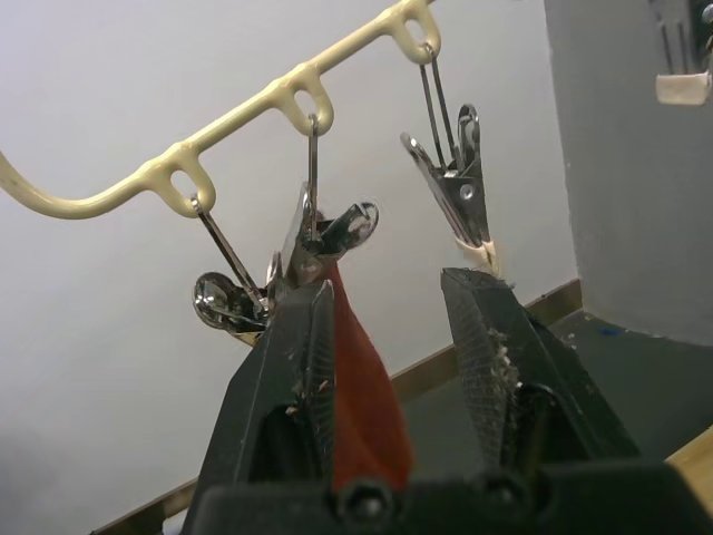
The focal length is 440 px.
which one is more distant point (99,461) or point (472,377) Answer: point (99,461)
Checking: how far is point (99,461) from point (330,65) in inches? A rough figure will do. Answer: 34 inches
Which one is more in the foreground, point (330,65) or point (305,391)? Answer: point (305,391)
